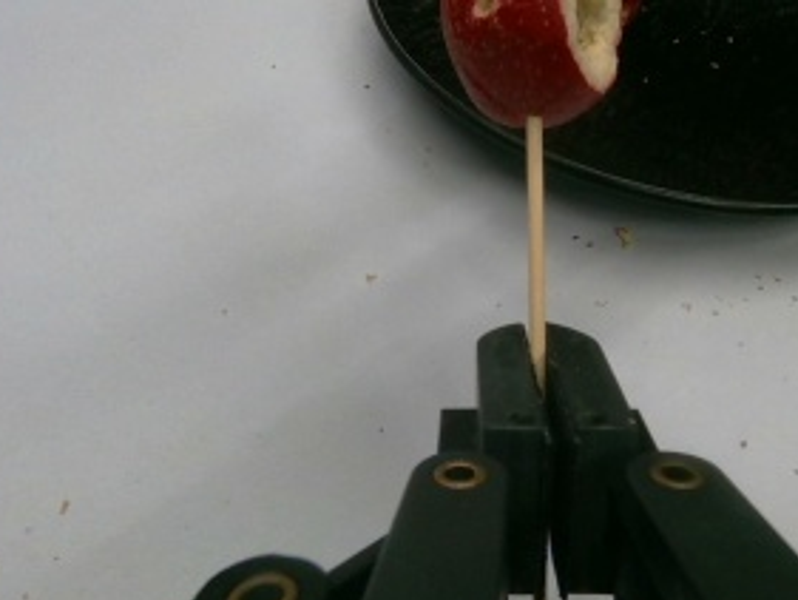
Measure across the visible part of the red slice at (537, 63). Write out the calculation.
True size ≈ 2.4 cm
Edges: (455, 63), (617, 63)
Size in pixels = 617 - 455 = 162 px
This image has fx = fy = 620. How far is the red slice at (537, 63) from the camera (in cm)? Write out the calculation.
Distance = focal length × true size / size in pixels = 620 × 2.4 / 162 = 9.2 cm
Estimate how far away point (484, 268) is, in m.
0.17
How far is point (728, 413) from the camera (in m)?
0.15
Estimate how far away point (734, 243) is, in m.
0.18
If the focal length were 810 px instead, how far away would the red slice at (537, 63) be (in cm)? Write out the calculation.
Distance = focal length × true size / size in pixels = 810 × 2.4 / 162 = 12.0 cm
